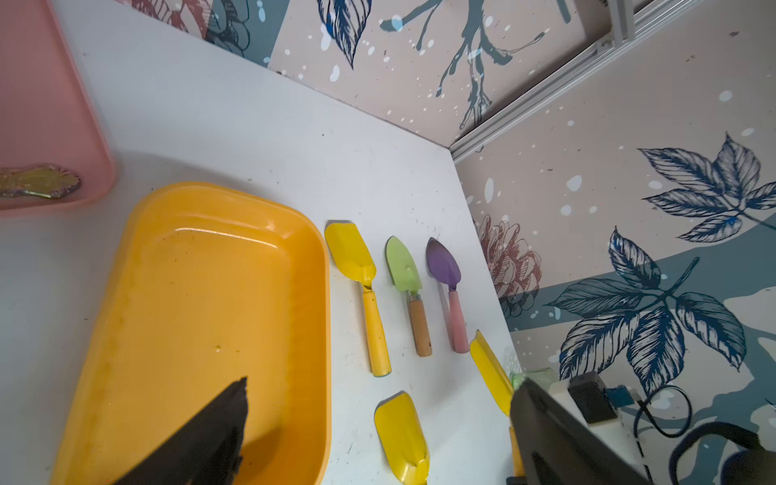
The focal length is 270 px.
The green blade located at (400, 260): left or right of the hand?
[a] left
[b] right
b
To center the gripper's aim on the yellow blade located at (397, 423), which vertical direction in the camera picture?
[a] down
[b] up
a
Going 40 centimeters along the direction the fingers point: short of the shovel located at (348, 249) still?
[a] No
[b] Yes
a
gripper pushed 50 centimeters where it points... still short of the green blade located at (400, 260)?
[a] No
[b] Yes
a
Ignoring left-right and up-down, how far ahead of the fingers along the gripper's pointing direction is the yellow blade located at (397, 423)?
[a] 14.7 centimeters
[b] 9.9 centimeters
[c] 22.0 centimeters
a
Advance the TCP 74 centimeters along its approach direction: would it remain short of the purple blade located at (443, 266)?
[a] Yes
[b] No
b
